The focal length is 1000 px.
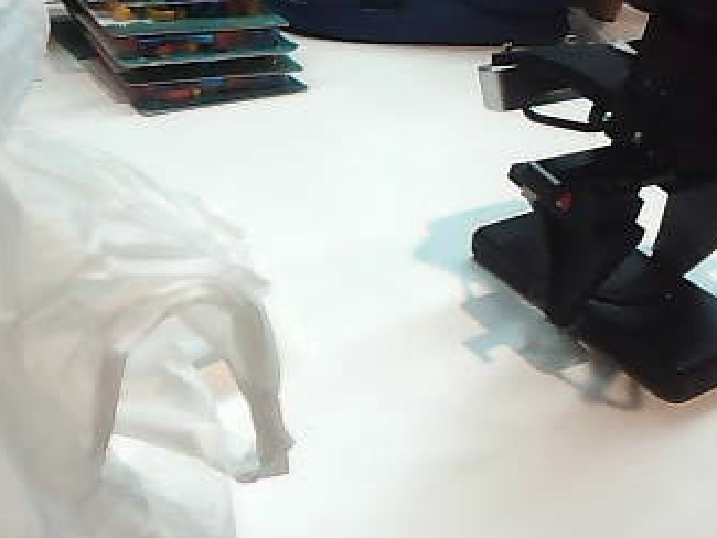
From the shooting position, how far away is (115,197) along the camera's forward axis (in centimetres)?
24.3

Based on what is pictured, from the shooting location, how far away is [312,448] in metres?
0.396

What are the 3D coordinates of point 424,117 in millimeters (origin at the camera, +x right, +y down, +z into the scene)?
(46, -106, 692)

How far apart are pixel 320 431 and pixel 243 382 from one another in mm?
144

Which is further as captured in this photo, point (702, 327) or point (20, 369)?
point (702, 327)

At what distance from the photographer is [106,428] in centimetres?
23.3

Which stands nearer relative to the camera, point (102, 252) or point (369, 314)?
point (102, 252)

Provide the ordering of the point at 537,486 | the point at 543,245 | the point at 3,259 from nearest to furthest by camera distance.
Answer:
the point at 3,259 < the point at 537,486 < the point at 543,245

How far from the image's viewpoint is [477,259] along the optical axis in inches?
20.59

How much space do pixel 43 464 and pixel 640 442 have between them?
265 mm

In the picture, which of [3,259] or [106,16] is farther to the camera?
[106,16]

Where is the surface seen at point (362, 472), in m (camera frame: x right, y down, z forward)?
(0.002, 0.078, 0.388)

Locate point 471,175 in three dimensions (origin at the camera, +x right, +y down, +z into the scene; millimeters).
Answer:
(70, -58, 619)

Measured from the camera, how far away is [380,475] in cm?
38.7

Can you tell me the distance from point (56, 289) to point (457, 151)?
454 millimetres

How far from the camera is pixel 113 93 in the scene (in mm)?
672

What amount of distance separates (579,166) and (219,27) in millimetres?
349

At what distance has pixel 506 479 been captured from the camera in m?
0.392

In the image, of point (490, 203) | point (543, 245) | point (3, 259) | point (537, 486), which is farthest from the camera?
point (490, 203)

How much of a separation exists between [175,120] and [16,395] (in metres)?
0.437

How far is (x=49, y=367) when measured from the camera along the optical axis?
0.743ft

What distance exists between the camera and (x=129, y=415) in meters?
0.324

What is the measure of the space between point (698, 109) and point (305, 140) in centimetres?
28.6
